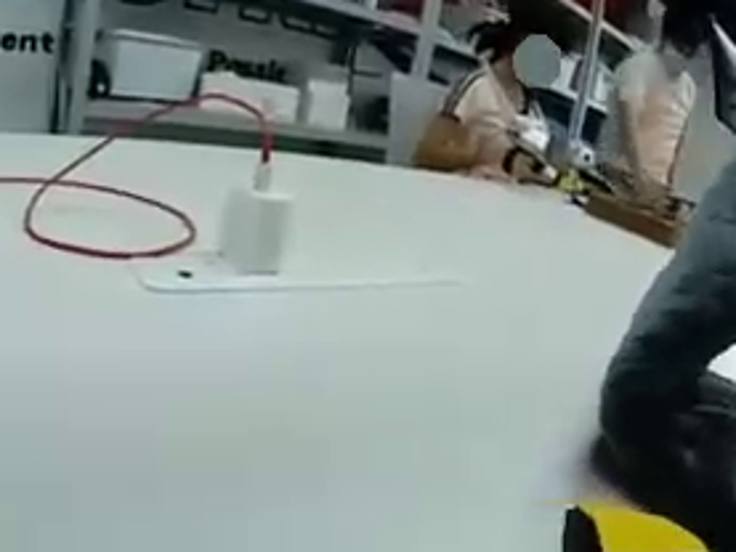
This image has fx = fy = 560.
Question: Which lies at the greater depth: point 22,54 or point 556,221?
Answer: point 22,54

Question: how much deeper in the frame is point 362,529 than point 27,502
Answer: 38 millimetres

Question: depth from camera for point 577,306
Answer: 515 millimetres

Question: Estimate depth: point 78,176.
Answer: 554 millimetres

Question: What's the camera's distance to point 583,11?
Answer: 3190 millimetres

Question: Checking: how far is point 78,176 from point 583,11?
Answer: 3543 millimetres

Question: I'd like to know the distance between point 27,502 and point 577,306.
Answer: 483 millimetres

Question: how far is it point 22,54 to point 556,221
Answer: 2182 millimetres

